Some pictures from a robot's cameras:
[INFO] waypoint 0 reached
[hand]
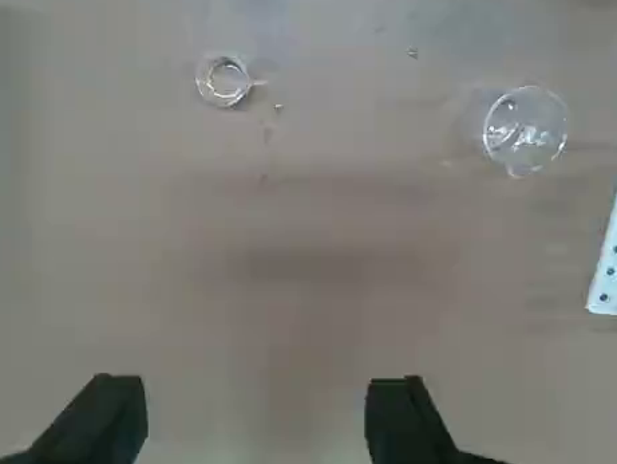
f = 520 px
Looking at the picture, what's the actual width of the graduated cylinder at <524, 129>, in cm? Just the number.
9.2

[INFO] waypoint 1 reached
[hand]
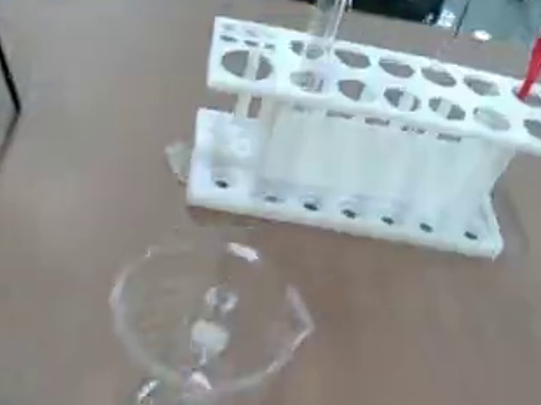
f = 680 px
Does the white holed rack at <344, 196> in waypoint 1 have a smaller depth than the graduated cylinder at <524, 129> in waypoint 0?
Yep

